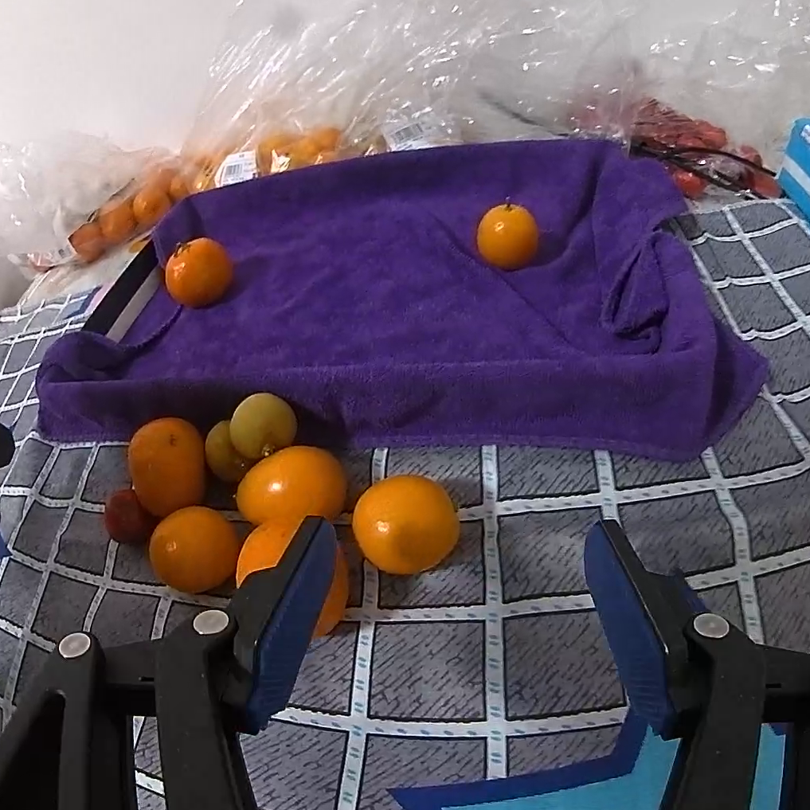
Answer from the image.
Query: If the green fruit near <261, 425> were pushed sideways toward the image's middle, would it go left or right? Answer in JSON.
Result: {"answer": "right"}
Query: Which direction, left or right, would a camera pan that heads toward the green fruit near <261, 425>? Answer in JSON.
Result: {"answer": "left"}
